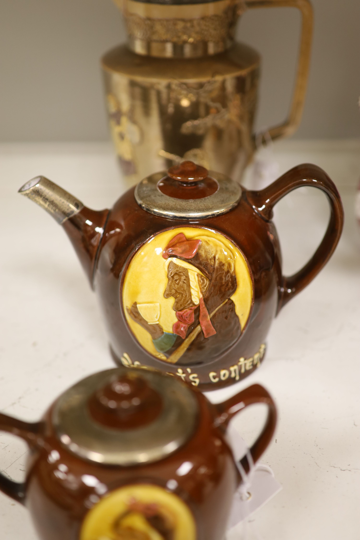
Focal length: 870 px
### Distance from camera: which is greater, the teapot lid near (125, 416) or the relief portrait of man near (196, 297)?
It would be the relief portrait of man.

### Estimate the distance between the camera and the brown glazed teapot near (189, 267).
Maybe 0.533 m.

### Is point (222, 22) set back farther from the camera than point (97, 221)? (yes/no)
yes

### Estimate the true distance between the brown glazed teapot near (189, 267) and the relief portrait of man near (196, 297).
Around 0.020 m, point to point.

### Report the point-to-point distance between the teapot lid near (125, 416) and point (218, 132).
About 0.346 m apart.

